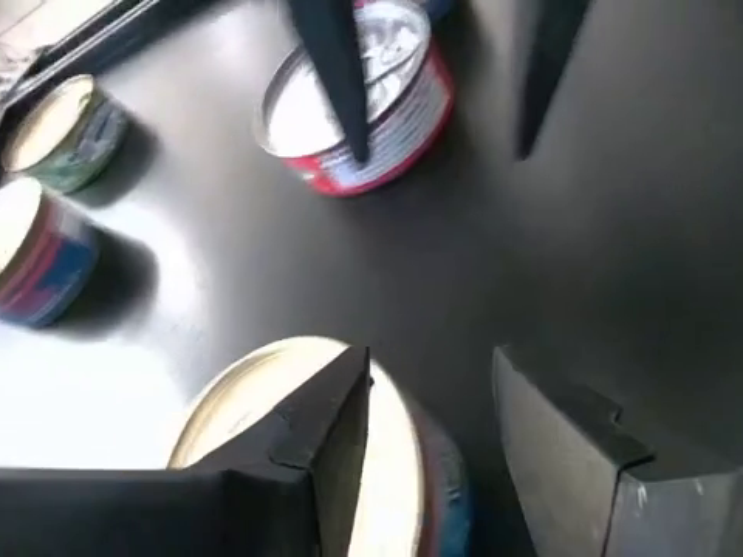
Please identify which of the silver-lidded can near 407,78 and the silver-lidded tin near 67,138 is closest to the gripper fingertips. Answer in JSON. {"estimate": "silver-lidded can"}
What is the separation between the fingertips and the tin lid near 383,519, in meters? Answer in JSON. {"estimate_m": 0.034}
